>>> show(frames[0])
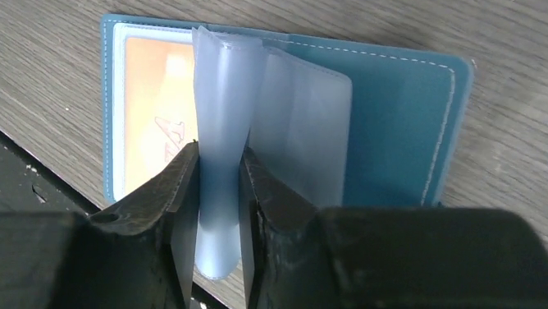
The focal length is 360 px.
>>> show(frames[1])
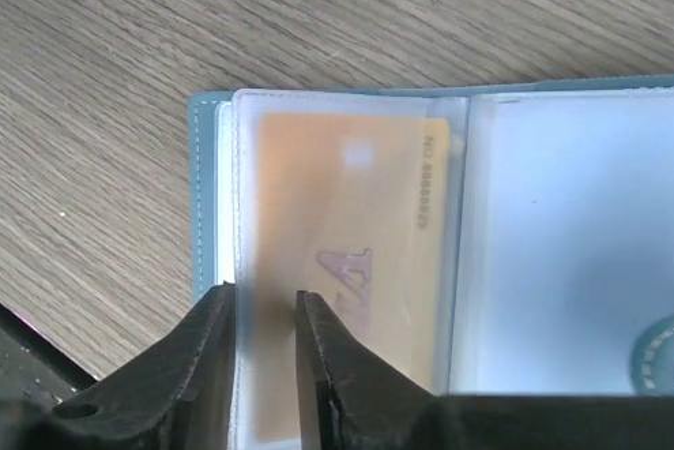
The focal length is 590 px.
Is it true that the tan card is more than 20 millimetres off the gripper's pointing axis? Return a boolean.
True
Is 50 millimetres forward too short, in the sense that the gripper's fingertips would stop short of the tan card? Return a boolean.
False
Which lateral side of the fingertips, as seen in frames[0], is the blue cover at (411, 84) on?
right
